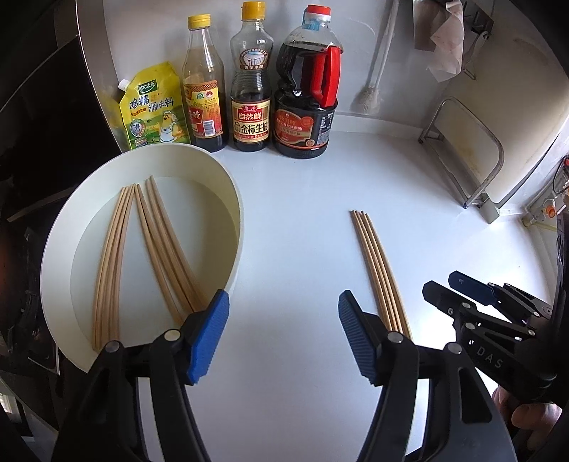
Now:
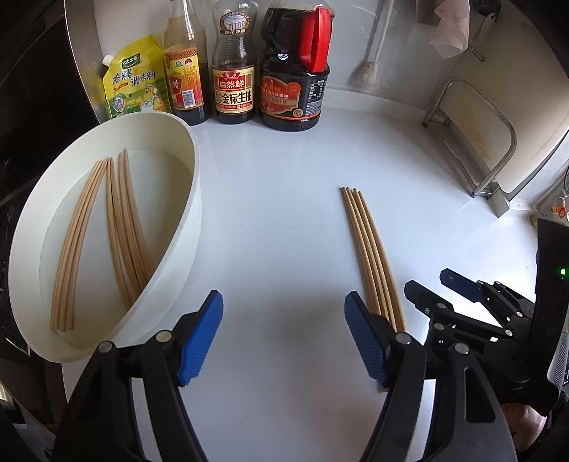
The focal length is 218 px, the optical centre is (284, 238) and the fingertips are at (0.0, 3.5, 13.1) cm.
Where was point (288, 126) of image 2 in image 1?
[301, 154]
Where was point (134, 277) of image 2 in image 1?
[186, 301]
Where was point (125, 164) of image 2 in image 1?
[153, 190]
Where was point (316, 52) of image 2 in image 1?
[328, 88]
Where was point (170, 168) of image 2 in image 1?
[201, 196]
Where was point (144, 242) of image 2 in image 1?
[189, 266]
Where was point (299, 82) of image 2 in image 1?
[312, 116]
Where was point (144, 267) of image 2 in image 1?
[193, 291]
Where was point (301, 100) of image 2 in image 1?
[313, 131]
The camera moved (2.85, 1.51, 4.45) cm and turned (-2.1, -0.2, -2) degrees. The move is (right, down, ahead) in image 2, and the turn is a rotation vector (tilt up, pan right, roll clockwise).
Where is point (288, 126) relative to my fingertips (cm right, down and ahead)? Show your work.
Same point in image 1: (301, 154)
Lens distortion: too large to triangulate
Depth by eye: about 29.5 cm
Right of the camera: about 0.7 cm
Down from the camera: about -16.7 cm
From the fingertips = (right, down, depth) - fingertips = (0.7, -16.7, 29.5) - (0.0, 3.5, 13.1) = (0.7, -20.2, 16.4) cm
Between the fingers? no
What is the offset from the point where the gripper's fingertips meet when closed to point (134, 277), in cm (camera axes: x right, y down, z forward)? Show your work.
Same point in image 1: (186, 301)
Lens distortion: too large to triangulate
Depth by eye: about 16.0 cm
Right of the camera: about -13.4 cm
Down from the camera: about 3.5 cm
From the fingertips = (right, down, depth) - fingertips = (-13.4, 3.5, 16.0) - (0.0, 3.5, 13.1) = (-13.4, 0.0, 2.9) cm
Between the fingers? no
